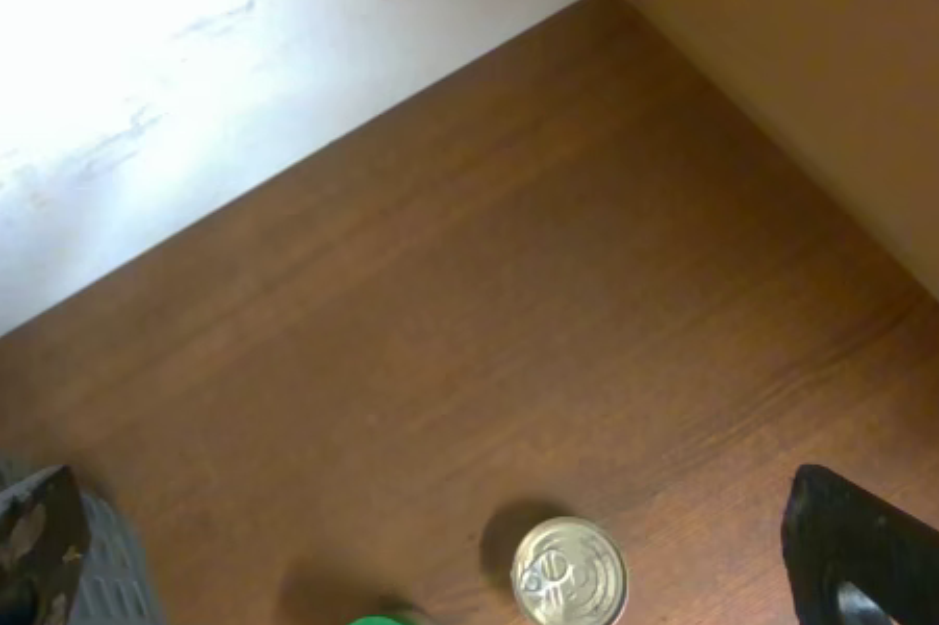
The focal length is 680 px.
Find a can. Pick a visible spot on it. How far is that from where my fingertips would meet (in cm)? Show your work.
Where the fingertips would meet: pixel (438, 502), depth ≈ 9.5 cm
Can: pixel (567, 569), depth ≈ 44.4 cm
Forward = object depth - fingertip depth = 44.4 - 9.5 = 34.9 cm
Right of the fingertips ≈ 8.4 cm
Down from the fingertips ≈ 17.3 cm
Distance = √(forward² + right² + down²) = √(34.9² + 8.4² + 17.3²) = 39.8 cm
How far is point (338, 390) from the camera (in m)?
0.557
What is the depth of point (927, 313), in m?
0.502
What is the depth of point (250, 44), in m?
0.530
